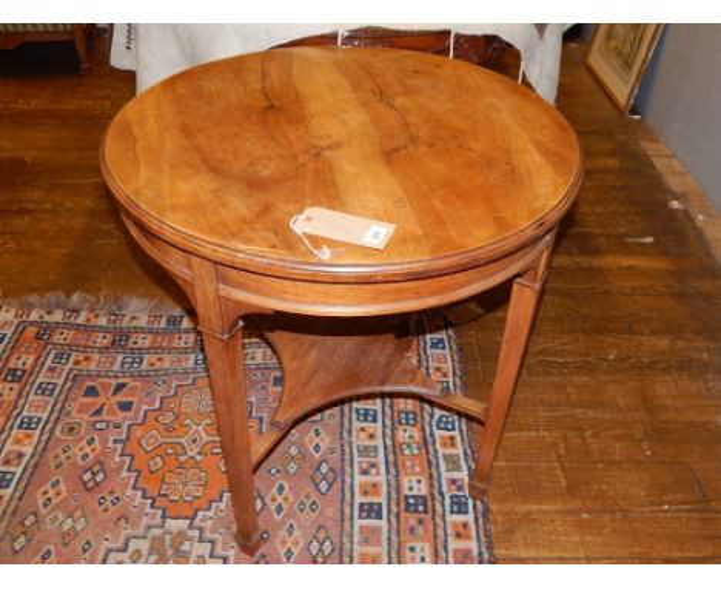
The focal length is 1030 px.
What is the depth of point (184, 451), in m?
1.668
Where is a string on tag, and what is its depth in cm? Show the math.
Pixel: (307, 242)
Opposite edges: (290, 221), (327, 258)
Size in the image = √((327 − 290)² + (258 − 221)²) = 52 px
Physical size ≈ 5.8 cm
Depth = focal length × physical size ÷ size in the image = 1030 × 5.8 ÷ 52 = 114.9 cm
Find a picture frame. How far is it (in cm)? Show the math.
Pixel: (621, 59)
Opposite edges: (613, 102), (629, 23)
Size in the image = √((629 − 613)² + (102 − 23)²) = 81 px
Physical size ≈ 22.9 cm
Depth = focal length × physical size ÷ size in the image = 1030 × 22.9 ÷ 81 = 291.2 cm
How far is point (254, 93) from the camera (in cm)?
146.2
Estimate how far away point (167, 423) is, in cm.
171.4
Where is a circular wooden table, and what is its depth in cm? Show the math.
Pixel: (355, 164)
Opposite edges: (133, 228), (572, 201)
Size in the image = √((572 − 133)² + (228 − 201)²) = 440 px
Physical size ≈ 55.8 cm
Depth = focal length × physical size ÷ size in the image = 1030 × 55.8 ÷ 440 = 130.6 cm
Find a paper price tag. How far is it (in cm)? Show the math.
Pixel: (344, 227)
Opposite edges: (295, 219), (392, 235)
Size in the image = √((392 − 295)² + (235 − 219)²) = 98 px
Physical size ≈ 11.3 cm
Depth = focal length × physical size ÷ size in the image = 1030 × 11.3 ÷ 98 = 118.8 cm
